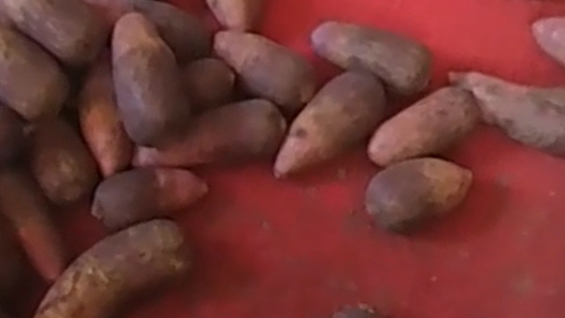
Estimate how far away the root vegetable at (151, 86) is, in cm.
92.0
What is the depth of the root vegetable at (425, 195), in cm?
96.6
